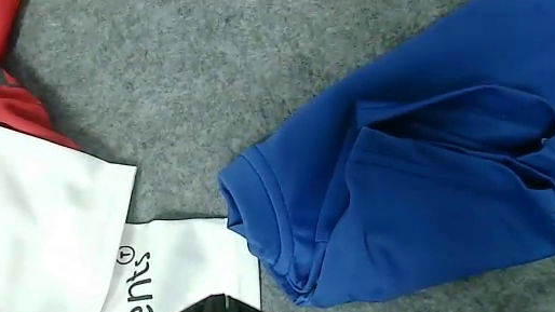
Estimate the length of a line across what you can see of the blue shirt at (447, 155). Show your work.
True size ≈ 12.5 cm
Edge pixels: (390, 53), (509, 265)
Size in pixels = sqrt((509 - 390)^2 + (265 - 53)^2) = 243 px
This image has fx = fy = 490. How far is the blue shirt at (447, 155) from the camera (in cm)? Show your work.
Distance = focal length * true size / size in pixels = 490 * 12.5 / 243 = 25.2 cm
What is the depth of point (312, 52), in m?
0.277
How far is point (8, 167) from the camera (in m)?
0.263
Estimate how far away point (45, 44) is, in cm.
30.9
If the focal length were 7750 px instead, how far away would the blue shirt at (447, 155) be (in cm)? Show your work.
Distance = focal length * true size / size in pixels = 7750 * 12.5 / 243 = 398.7 cm
